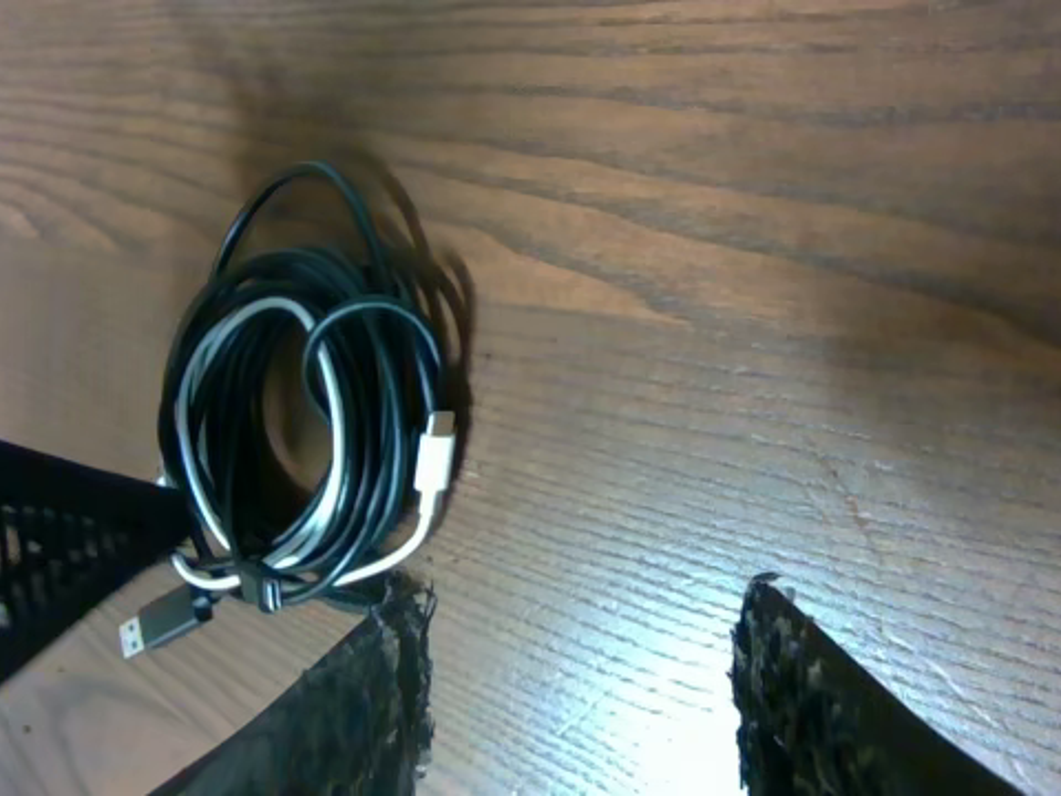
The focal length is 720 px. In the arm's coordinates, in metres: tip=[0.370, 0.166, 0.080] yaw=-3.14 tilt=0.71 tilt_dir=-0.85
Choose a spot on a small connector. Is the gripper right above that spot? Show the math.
Small connector: pixel (180, 609)
Going straight down, the gripper lands at: (753, 568)
Gap right in the picture ≈ -0.204 m
Gap up in the picture ≈ -0.031 m
Picture right, in the arm's axes = (cos(yaw), sin(yaw)) = (cos(-3.14), sin(-3.14)) = (-1.000, -0.002)
Picture up, in the arm's axes = (-sin(yaw), cos(yaw)) = (0.002, -1.000)
Move = gap right × picture right + gap up × picture up = -0.204 × (-1.000, -0.002) + (-0.031) × (0.002, -1.000) = (0.204, 0.031) m
Target = tip + move = (0.370, 0.166) + (0.204, 0.031) = (0.574, 0.197) m
Distance to move = √(0.204² + 0.031²) = 0.206 m
Lined up (within 0.02 m)? 0.206 ≥ 0.02, so no
